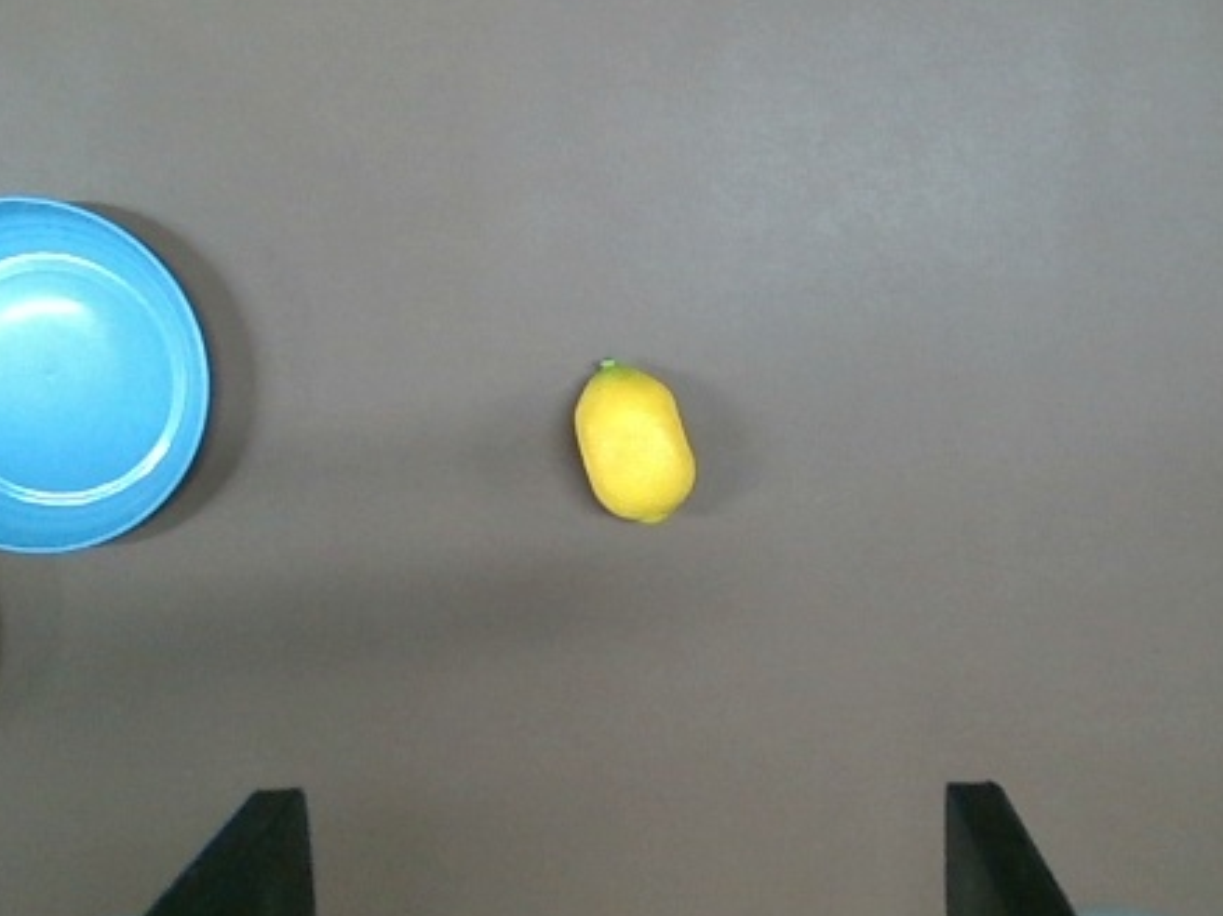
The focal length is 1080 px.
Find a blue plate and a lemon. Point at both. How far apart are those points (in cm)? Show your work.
Blue plate: at (29, 375), depth ≈ 60.7 cm
Lemon: at (635, 451), depth ≈ 57.2 cm
Gap across the image ≈ 34.8 cm
Depth gap = 60.7 - 57.2 = 3.5 cm
Distance = √(gap across the image² + depth gap²) = √(34.8² + 3.5²) = 35.0 cm
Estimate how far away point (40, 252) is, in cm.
59.7
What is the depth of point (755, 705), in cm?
65.1
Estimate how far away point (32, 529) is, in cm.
60.8
